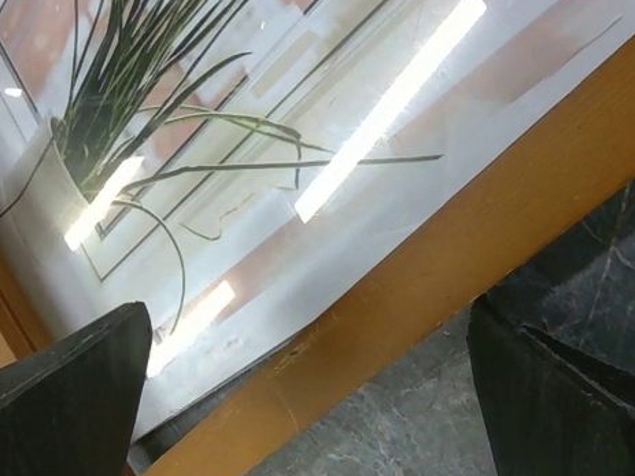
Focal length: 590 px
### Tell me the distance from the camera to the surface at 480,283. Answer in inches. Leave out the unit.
5.0

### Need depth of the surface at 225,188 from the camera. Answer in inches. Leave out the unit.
7.2

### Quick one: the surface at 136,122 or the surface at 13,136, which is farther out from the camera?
surface at 13,136

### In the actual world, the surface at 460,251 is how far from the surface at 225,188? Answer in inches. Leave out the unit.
3.2

